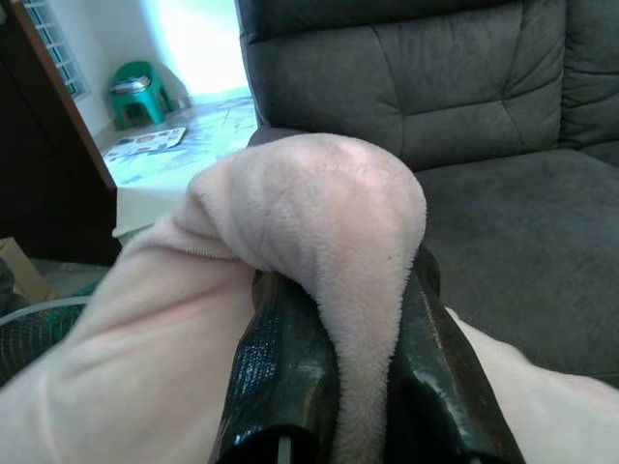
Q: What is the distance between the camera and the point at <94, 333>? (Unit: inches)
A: approx. 4.4 inches
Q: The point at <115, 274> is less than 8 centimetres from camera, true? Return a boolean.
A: false
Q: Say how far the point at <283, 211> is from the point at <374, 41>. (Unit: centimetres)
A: approx. 86.3 centimetres
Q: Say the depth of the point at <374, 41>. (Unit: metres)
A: approx. 0.821 metres
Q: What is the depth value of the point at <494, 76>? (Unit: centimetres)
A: approx. 83.7 centimetres
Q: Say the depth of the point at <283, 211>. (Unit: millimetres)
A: approx. 64 millimetres
